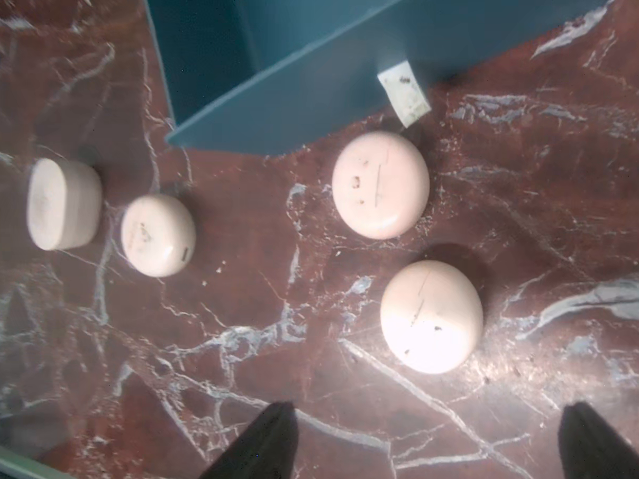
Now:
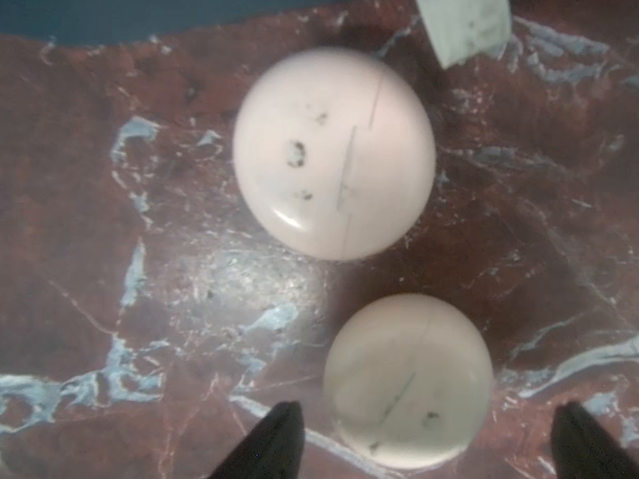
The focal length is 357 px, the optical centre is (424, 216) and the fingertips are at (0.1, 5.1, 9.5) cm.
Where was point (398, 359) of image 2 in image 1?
[413, 291]
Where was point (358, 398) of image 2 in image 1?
[394, 320]
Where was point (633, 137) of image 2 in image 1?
[555, 145]
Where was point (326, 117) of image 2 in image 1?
[367, 162]
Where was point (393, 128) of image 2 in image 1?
[398, 162]
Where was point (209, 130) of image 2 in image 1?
[326, 184]
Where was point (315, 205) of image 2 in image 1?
[365, 206]
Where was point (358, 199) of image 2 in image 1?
[385, 200]
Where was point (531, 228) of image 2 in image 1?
[500, 213]
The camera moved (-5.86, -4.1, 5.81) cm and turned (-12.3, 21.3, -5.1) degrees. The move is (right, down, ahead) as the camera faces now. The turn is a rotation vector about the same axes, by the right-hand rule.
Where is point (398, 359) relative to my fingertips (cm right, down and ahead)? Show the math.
In image 1: (413, 291)
Lens distortion: small
Without the rotation = (413, 291) rotated by (12.3, -21.3, 5.1) degrees = (270, 208)
Shift in y = 208 − 359 = -151 px
Pixels from centre = 208 − 216 = -8 px
Depth = (focal length × move down − pixels from centre × move ahead) / shift = (357 × (-4.1) − (-8) × 5.81) / (-151) = (-1463.7 − (-46.48)) / (-151) = -1417.22 / (-151) = 9.4 cm
Right of the camera ≈ -0.7 cm
Down from the camera ≈ 3.5 cm
Offset = (right, down, depth) − fingertips = (-0.7, 3.5, 9.4) − (0.1, 5.1, 9.5) = (-0.8, -1.6, -0.1) cm
Between the fingers? maybe
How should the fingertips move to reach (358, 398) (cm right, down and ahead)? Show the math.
In image 1: (394, 320)
Lens distortion: small
Without the rotation = (394, 320) rotated by (12.3, -21.3, 5.1) degrees = (246, 237)
Shift in y = 237 − 398 = -161 px
Pixels from centre = 237 − 216 = 21 px
Depth = (focal length × move down − pixels from centre × move ahead) / shift = (357 × (-4.1) − 21 × 5.81) / (-161) = (-1463.7 − 122.01) / (-161) = -1585.71 / (-161) = 9.8 cm
Right of the camera ≈ -1.8 cm
Down from the camera ≈ 4.7 cm
Offset = (right, down, depth) − fingertips = (-1.8, 4.7, 9.8) − (0.1, 5.1, 9.5) = (-1.9, -0.4, 0.3) cm
Between the fingers? yes
